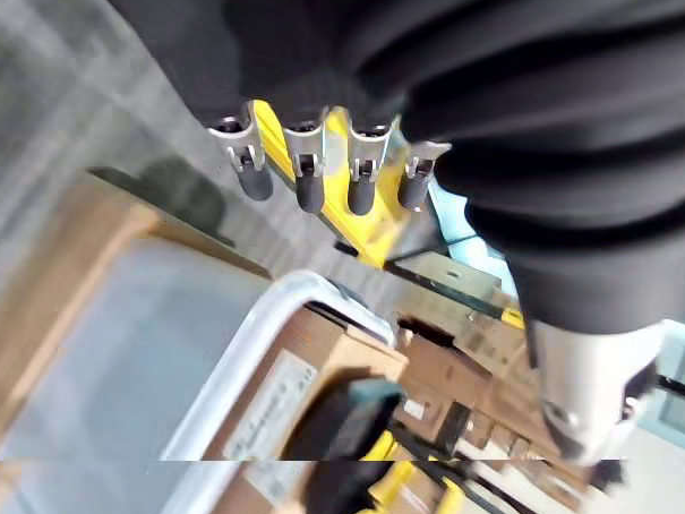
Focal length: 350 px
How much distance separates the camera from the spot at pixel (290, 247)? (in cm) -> 108.1
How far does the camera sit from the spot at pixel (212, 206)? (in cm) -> 82.0
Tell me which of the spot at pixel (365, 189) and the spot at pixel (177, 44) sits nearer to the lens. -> spot at pixel (177, 44)
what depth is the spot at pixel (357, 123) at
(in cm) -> 12.7
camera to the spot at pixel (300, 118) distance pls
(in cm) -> 12.1
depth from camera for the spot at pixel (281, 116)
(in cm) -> 10.0
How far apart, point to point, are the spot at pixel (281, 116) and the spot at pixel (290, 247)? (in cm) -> 99.1
